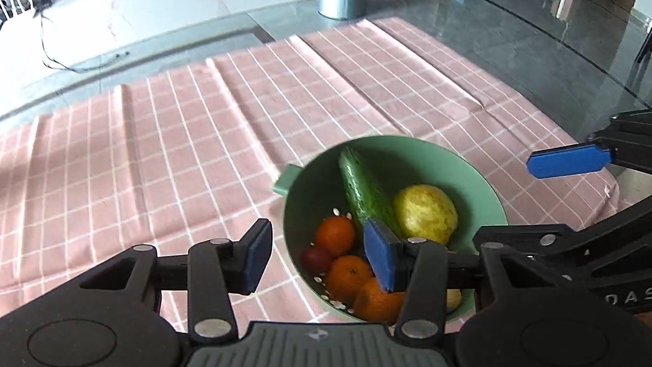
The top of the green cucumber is 7.8 centimetres above the table.
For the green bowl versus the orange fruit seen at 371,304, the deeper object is the green bowl.
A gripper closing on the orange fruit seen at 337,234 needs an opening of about 3.6 centimetres.
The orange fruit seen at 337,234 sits 31.1 centimetres from the camera.
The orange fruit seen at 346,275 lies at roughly 28.5 centimetres from the camera.
